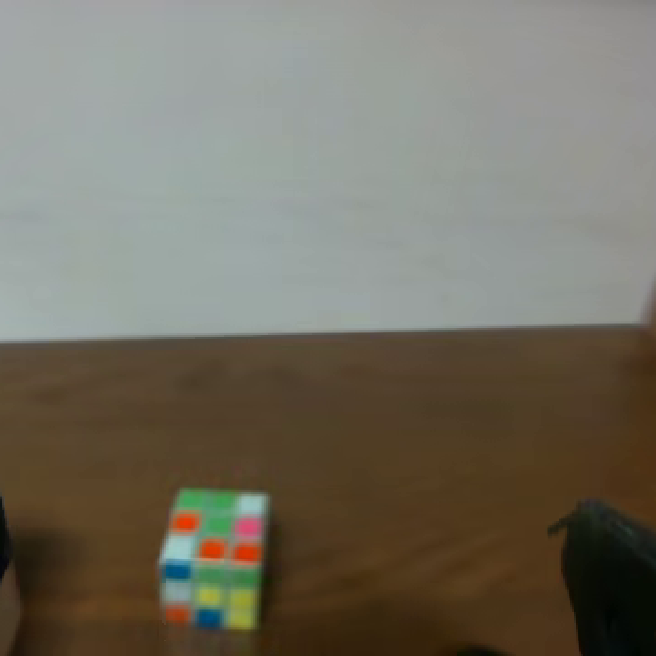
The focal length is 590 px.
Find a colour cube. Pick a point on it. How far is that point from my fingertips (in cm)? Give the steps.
Where the fingertips would meet: pixel (275, 542), depth ≈ 9.5 cm
Colour cube: pixel (215, 540), depth ≈ 33.5 cm
Ahead = object depth - fingertip depth = 33.5 - 9.5 = 24.0 cm
Right of the fingertips ≈ -3.4 cm
Down from the fingertips ≈ 8.7 cm
Straight-line distance = √(ahead² + right² + down²) = √(24.0² + (-3.4)² + 8.7²) = 25.8 cm
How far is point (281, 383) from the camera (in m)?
0.588
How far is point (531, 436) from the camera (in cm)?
52.5
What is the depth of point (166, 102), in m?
0.554
